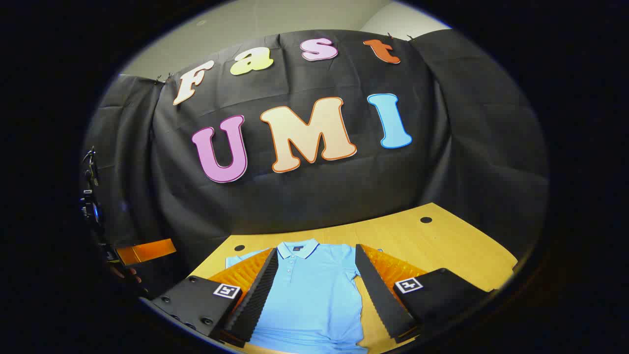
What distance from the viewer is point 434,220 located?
0.504 m

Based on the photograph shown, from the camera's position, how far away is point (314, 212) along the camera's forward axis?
693 mm

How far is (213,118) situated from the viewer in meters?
0.561

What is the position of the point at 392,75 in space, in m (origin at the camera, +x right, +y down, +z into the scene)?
(0.419, -0.642, 0.585)

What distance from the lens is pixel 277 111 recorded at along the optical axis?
23.46 inches

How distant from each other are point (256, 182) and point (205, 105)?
0.519 m

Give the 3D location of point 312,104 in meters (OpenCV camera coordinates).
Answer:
(-0.012, -0.373, 0.608)

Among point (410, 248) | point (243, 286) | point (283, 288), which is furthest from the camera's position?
point (410, 248)

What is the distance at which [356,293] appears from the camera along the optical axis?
11.33 inches

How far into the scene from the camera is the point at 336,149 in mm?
636

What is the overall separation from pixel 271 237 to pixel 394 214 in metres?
0.605

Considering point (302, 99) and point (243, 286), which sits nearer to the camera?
point (243, 286)

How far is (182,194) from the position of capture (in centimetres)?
57.2

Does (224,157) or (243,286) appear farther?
(224,157)

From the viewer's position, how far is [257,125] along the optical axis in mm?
598

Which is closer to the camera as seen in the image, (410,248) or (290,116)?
(410,248)

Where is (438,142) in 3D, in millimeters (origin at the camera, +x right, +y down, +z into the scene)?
(667, -237, 631)

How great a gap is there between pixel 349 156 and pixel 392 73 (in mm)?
611

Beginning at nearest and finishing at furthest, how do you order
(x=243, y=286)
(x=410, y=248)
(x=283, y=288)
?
(x=243, y=286), (x=283, y=288), (x=410, y=248)

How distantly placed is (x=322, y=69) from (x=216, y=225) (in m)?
1.037

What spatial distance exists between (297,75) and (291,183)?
0.583 metres

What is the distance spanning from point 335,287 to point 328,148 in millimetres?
564

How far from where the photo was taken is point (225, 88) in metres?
0.545
